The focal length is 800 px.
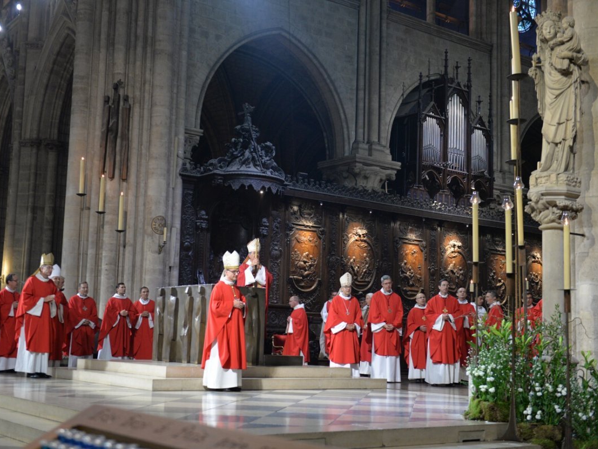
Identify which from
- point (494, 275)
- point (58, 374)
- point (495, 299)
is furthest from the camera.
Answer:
point (494, 275)

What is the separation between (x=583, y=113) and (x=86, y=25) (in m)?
12.8

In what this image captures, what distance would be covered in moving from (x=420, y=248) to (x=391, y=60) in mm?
5710

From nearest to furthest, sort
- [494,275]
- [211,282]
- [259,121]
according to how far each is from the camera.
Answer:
1. [211,282]
2. [494,275]
3. [259,121]

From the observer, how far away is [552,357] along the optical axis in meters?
7.38

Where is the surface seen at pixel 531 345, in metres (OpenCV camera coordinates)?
(2.21, 1.15, 7.62)

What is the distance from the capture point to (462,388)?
13.9 m

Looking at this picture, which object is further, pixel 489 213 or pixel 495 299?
pixel 489 213

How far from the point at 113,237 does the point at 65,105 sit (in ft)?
28.2

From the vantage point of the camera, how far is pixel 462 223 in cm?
2192

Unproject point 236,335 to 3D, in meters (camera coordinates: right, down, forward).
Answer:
(-0.76, 1.35, 9.73)

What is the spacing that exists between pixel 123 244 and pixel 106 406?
1454 centimetres

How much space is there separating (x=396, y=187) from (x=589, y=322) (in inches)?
595

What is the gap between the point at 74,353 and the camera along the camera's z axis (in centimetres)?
1498

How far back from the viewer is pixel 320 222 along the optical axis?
63.3ft

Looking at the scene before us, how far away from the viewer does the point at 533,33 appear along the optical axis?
2785 centimetres

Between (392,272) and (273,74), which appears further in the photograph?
(273,74)

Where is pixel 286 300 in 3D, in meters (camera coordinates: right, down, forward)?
(-0.30, 1.75, 18.34)

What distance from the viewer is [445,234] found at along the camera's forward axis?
21.7 metres

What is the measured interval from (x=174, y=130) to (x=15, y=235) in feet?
27.1

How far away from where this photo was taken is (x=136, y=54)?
17.5m

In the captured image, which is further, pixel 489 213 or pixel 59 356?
pixel 489 213

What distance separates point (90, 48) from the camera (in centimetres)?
1820
